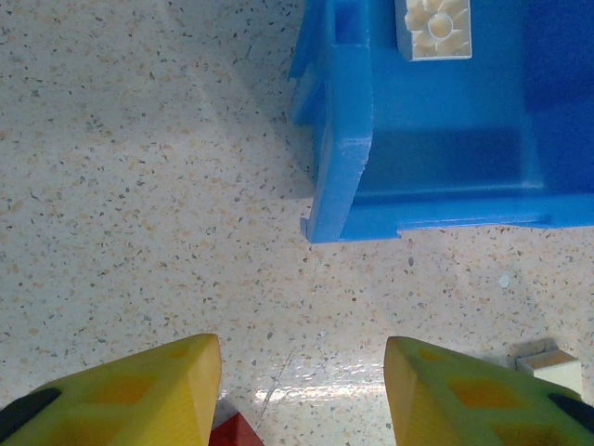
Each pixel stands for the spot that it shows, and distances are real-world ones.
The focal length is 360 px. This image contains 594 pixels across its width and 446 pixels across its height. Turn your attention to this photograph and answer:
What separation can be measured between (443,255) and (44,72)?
245 mm

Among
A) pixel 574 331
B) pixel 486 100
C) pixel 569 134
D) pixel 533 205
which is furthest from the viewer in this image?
pixel 574 331

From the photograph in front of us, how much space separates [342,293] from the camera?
215mm

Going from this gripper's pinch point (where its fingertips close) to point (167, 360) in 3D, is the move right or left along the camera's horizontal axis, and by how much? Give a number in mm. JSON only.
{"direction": "left", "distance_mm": 28}

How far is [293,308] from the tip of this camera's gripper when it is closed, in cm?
12.1

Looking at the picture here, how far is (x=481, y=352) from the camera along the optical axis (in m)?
0.229

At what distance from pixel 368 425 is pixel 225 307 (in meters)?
0.118

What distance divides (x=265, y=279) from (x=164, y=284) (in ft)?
0.187

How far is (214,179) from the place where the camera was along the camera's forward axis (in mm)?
202

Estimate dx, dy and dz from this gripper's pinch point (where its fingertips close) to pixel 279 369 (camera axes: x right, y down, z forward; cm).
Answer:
(-1.1, 5.3, 12.2)

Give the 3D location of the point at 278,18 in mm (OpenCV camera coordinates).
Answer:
(-10, -112, 197)

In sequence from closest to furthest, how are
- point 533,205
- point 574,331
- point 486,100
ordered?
point 533,205, point 486,100, point 574,331

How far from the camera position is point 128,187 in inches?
7.75

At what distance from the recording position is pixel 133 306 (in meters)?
0.203

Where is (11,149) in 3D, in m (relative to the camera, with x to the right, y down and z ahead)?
(-0.151, -0.039, 0.189)

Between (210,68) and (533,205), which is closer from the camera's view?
(533,205)

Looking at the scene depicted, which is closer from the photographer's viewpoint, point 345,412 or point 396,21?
point 396,21

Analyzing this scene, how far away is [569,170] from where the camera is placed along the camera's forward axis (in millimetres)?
190

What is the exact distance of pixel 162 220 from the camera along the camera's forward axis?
0.658 feet

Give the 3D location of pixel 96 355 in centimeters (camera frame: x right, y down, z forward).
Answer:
(-11.3, 7.5, 20.3)

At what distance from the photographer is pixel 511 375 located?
0.224ft

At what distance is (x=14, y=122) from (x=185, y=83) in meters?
0.091

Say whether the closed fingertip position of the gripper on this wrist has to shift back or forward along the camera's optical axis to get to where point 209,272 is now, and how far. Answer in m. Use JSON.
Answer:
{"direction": "forward", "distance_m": 0.113}

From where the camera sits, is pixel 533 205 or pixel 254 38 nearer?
pixel 533 205

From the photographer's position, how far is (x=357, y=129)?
0.095 meters

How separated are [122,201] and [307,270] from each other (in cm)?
11.1
